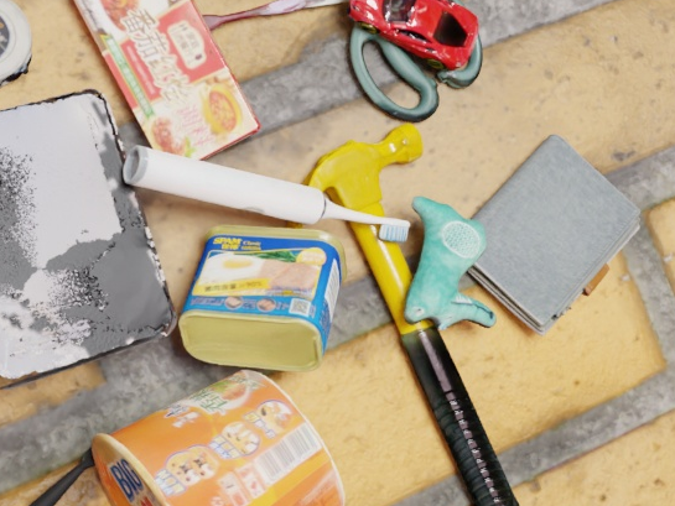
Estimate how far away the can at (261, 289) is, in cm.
77.3
